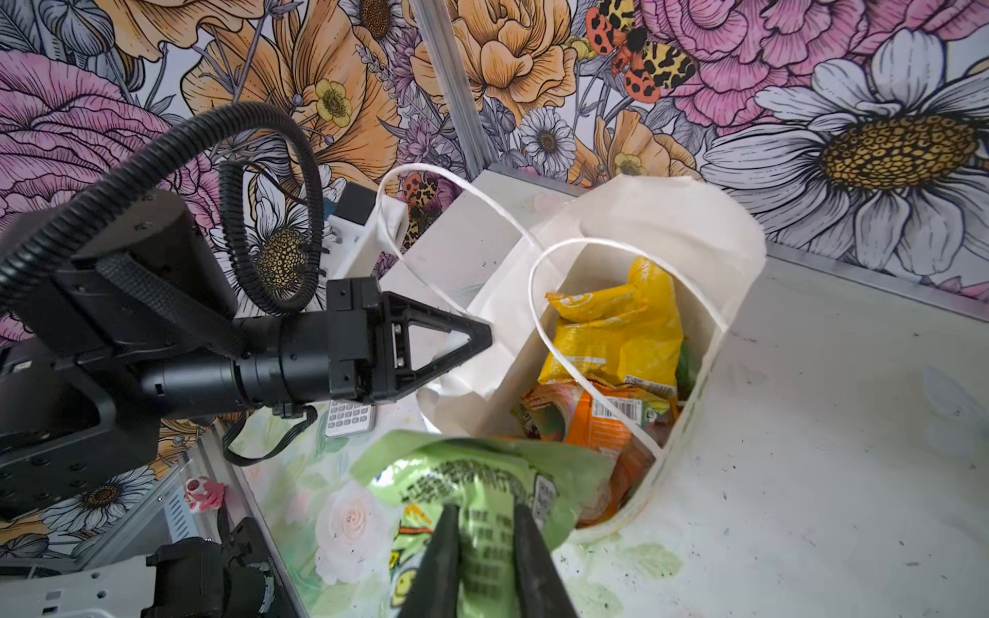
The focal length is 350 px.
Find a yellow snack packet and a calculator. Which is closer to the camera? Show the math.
Yellow snack packet: at (619, 333), depth ≈ 27.6 cm
Calculator: at (345, 426), depth ≈ 52.5 cm
Compare the depths: 27.6 < 52.5
Answer: yellow snack packet
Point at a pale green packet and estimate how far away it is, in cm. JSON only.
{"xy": [475, 479], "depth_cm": 9.0}
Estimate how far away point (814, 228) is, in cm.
44.5
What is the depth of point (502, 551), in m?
0.081
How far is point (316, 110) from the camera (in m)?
0.543
